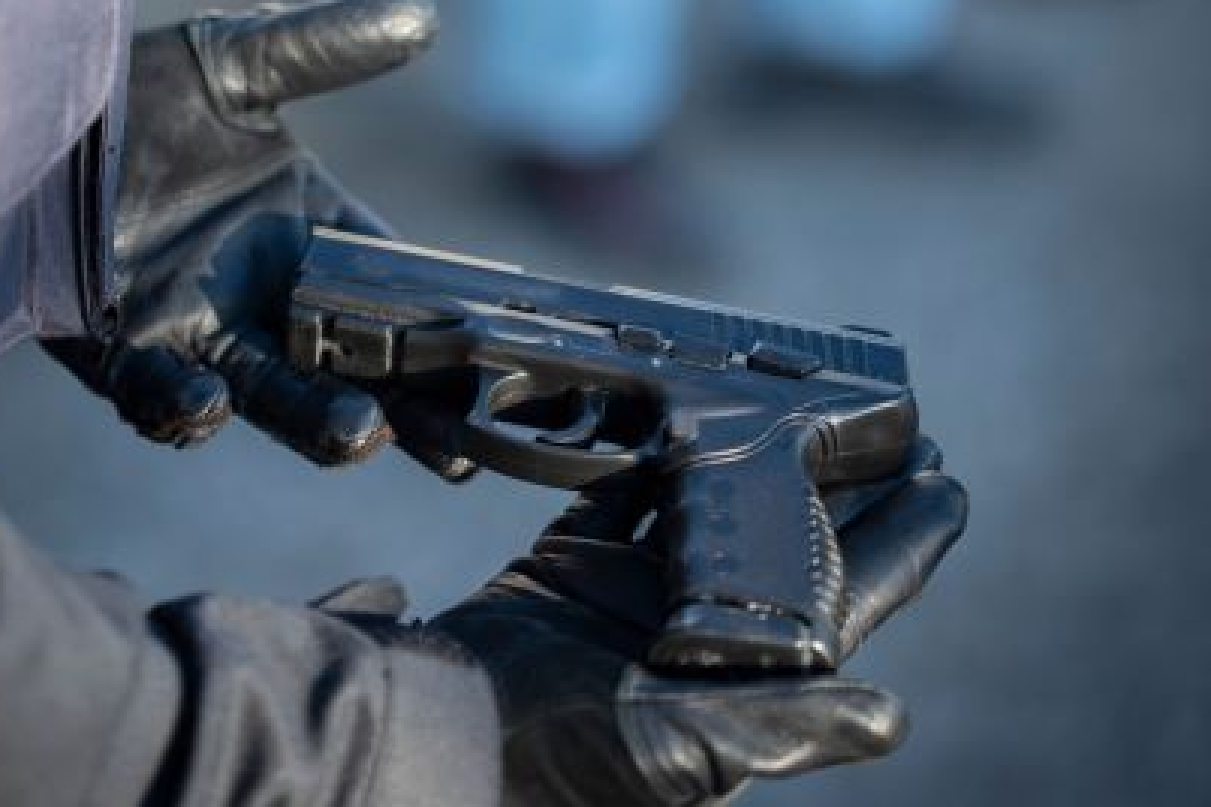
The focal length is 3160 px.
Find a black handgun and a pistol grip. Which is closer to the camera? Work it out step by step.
Black handgun: at (634, 417), depth ~ 96.6 cm
Pistol grip: at (751, 561), depth ~ 86.3 cm
Depths: 86.3 < 96.6
Closer to the camera: pistol grip
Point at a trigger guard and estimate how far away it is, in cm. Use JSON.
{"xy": [537, 450], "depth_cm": 92.1}
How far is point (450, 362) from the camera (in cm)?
96.8
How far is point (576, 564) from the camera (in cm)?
87.8
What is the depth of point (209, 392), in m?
0.94
